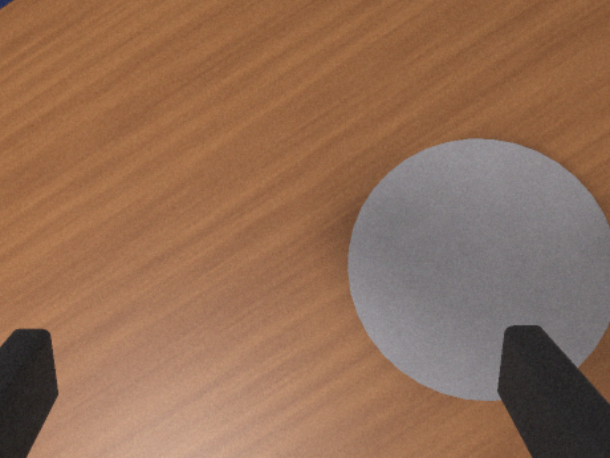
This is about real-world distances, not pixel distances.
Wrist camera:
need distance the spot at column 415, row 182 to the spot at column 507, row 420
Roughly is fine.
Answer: Around 3 inches
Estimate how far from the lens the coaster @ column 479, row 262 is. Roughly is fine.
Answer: Around 9 inches
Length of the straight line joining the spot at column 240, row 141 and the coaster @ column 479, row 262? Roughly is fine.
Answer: Around 4 inches
